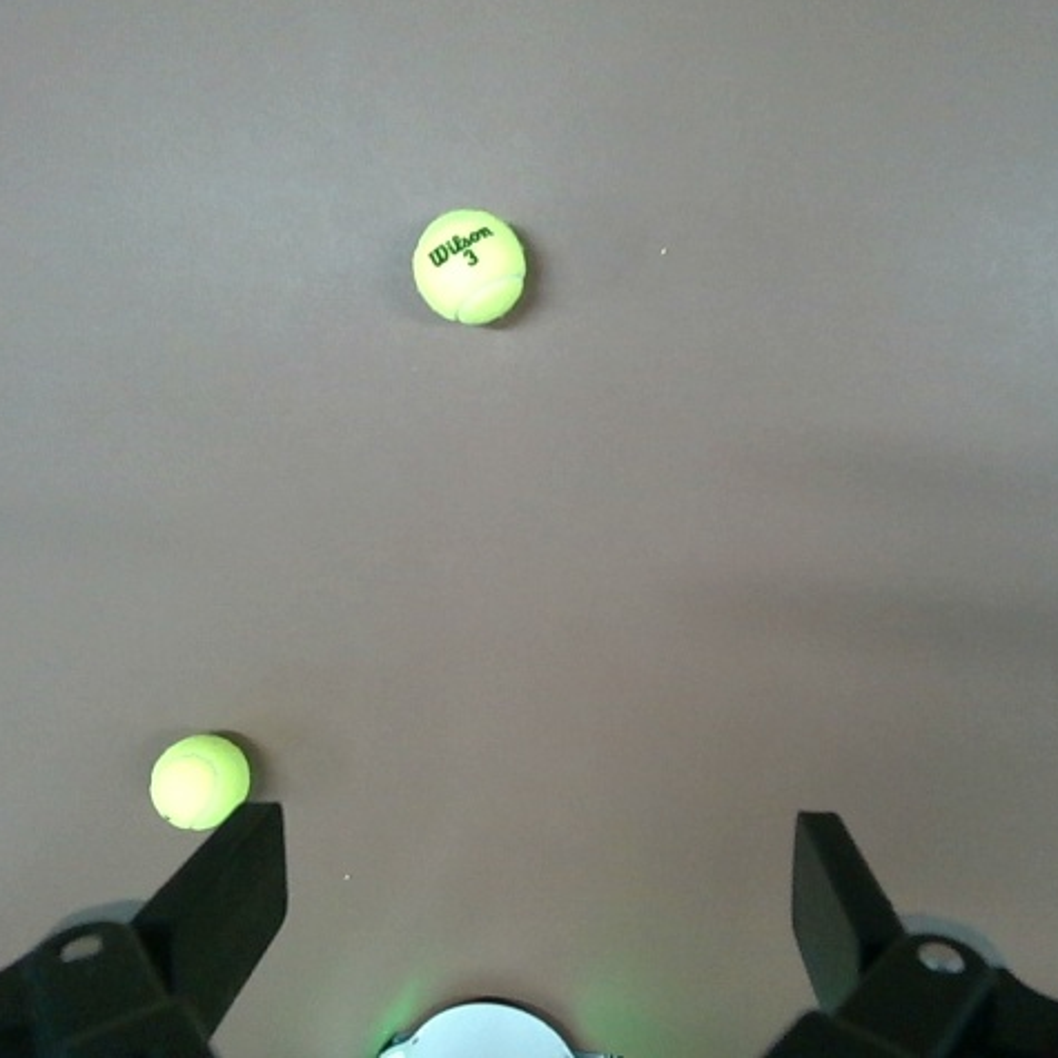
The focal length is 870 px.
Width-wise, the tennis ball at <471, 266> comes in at 6.7 cm.
